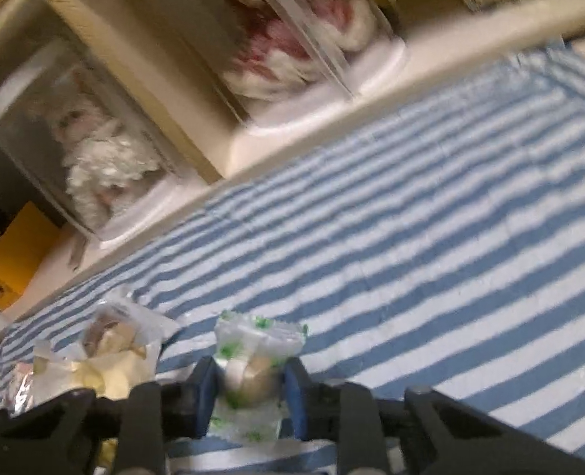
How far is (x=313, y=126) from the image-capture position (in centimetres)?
33.2

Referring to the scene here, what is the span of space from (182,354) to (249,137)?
0.233 metres

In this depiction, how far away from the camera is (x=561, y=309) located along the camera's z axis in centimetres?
14.5

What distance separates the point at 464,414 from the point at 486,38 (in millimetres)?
345

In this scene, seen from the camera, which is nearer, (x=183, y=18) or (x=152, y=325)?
(x=152, y=325)

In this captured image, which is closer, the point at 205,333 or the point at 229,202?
the point at 205,333

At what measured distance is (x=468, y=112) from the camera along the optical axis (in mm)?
258

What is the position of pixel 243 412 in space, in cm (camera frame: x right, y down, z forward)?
(-1.6, 6.1, 12.7)

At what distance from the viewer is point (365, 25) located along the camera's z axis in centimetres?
32.8

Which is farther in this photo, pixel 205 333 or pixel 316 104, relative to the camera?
pixel 316 104

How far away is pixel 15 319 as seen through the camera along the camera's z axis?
466 mm

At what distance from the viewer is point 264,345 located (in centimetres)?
13.0

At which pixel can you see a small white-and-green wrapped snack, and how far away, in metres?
(252,376), 0.126 metres

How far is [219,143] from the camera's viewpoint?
37.2 centimetres

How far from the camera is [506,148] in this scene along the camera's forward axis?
21.7cm

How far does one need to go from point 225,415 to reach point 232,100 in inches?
13.45

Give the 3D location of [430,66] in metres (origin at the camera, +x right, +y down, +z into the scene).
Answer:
(0.124, -0.153, 0.309)

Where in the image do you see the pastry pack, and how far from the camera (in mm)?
(121, 335), 254 mm

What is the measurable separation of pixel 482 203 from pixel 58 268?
522 millimetres
